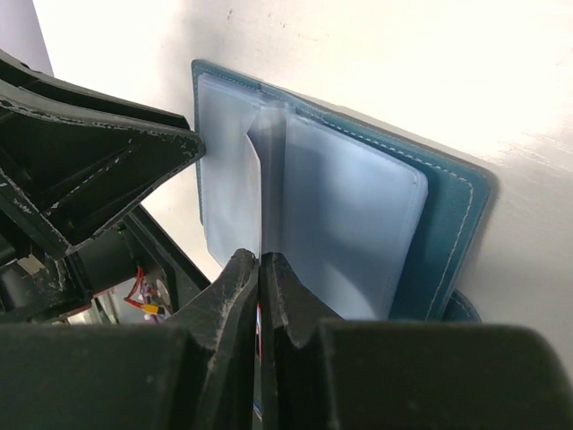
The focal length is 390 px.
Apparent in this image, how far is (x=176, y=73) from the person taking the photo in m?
0.223

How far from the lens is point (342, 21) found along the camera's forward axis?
12.3 centimetres

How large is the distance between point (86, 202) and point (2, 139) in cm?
4.3

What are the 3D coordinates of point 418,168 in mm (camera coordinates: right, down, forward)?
(38, -13, 114)

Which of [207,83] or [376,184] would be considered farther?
[207,83]

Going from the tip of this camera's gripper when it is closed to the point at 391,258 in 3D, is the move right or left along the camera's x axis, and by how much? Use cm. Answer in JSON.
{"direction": "right", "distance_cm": 4.4}

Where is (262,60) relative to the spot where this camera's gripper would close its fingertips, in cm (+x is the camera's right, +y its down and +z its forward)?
(0.0, -8.2, 1.0)

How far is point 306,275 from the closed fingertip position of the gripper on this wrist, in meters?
0.027

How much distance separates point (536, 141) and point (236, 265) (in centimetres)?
8.7

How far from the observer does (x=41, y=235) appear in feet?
0.511

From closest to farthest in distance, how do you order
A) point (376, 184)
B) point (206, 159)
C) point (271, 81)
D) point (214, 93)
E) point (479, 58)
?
1. point (479, 58)
2. point (376, 184)
3. point (271, 81)
4. point (214, 93)
5. point (206, 159)

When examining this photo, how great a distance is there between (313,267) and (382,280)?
1.43 inches

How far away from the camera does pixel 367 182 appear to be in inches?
4.87

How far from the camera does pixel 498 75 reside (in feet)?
0.309

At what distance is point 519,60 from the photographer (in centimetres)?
9.0

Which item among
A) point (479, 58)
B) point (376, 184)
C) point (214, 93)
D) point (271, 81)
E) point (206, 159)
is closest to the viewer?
point (479, 58)

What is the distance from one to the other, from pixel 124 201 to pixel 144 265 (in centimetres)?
25.1

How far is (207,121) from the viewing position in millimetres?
194

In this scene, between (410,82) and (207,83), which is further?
(207,83)

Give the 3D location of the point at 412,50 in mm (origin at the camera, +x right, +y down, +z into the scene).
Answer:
(35, -46, 108)

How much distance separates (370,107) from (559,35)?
0.172ft

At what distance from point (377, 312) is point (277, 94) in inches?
3.64

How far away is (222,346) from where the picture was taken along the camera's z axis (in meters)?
0.067

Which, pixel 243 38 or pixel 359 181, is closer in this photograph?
pixel 359 181

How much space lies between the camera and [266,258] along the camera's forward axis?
0.134m

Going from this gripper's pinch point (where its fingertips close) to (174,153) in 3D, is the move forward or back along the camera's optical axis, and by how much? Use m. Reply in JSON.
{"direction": "forward", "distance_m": 0.038}

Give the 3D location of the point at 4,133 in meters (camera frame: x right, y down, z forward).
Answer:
(-0.107, -0.031, 0.139)
